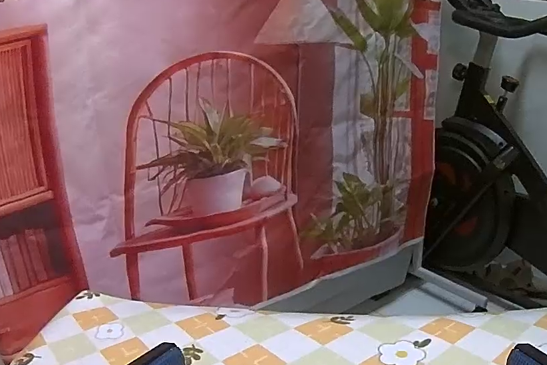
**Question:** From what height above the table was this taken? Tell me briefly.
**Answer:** It's 36.4 cm up.

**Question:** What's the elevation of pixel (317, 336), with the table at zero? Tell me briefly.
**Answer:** Its height is 0.0 cm.

